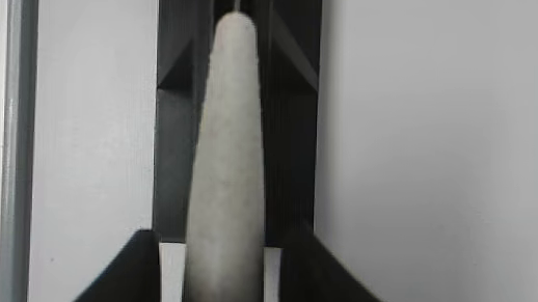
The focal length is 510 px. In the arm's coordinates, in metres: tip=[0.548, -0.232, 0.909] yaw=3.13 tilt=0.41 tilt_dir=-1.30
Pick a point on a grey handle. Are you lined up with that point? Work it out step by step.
Grey handle: pixel (224, 193)
Going straight down, the gripper lands at: (221, 269)
Gap right in the picture ~ 0.002 m
Gap up in the picture ~ 0.019 m
Picture right, in the arm's axes = (cos(yaw), sin(yaw)) = (cos(3.13), sin(3.13)) = (-1.000, 0.012)
Picture up, in the arm's axes = (-sin(yaw), cos(yaw)) = (-0.012, -1.000)
Move = gap right * picture right + gap up * picture up = 0.002 * (-1.000, 0.012) + 0.019 * (-0.012, -1.000) = (-0.002, -0.019) m
New position = tip + move = (0.548, -0.232) + (-0.002, -0.019) = (0.546, -0.251) m
Length of the move = sqrt((-0.002)**2 + (-0.019)**2) = 0.019 m
Lined up (within 0.02 m)? 0.019 < 0.02, so yes
